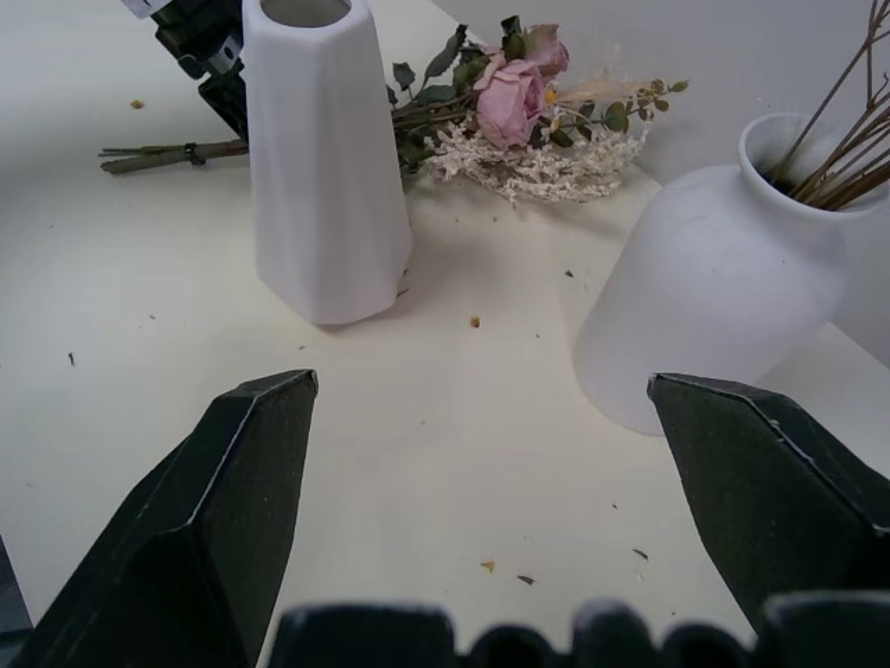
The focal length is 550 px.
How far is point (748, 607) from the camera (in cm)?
7.4
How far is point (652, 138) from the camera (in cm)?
40.2
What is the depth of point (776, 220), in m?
0.182
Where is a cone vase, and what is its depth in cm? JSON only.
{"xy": [321, 167], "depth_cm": 20.9}
